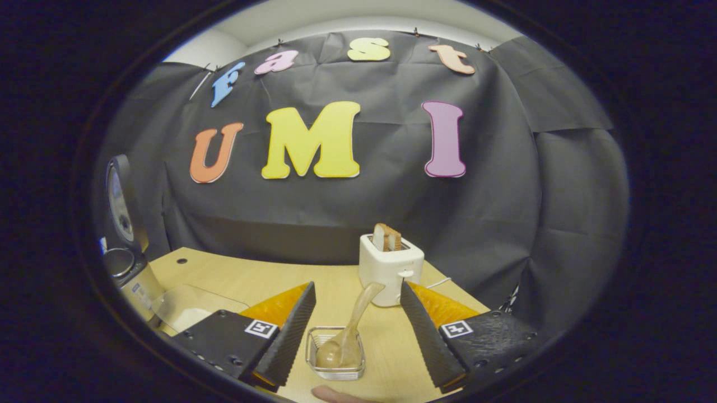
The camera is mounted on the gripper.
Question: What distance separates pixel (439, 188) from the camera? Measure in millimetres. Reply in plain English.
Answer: Pixel (439, 188) lies at roughly 570 millimetres from the camera.

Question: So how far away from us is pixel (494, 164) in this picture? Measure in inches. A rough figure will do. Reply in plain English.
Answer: The distance between the lens and pixel (494, 164) is 21 inches.

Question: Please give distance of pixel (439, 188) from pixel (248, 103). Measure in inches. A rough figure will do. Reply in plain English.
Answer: As the crow flies, pixel (439, 188) to pixel (248, 103) is 35 inches.

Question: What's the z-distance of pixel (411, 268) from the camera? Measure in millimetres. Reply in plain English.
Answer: Pixel (411, 268) lies at roughly 380 millimetres from the camera.

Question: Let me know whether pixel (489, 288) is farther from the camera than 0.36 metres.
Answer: Yes

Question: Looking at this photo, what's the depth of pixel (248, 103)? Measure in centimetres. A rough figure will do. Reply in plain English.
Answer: The z-distance from the camera to pixel (248, 103) is 56 centimetres.

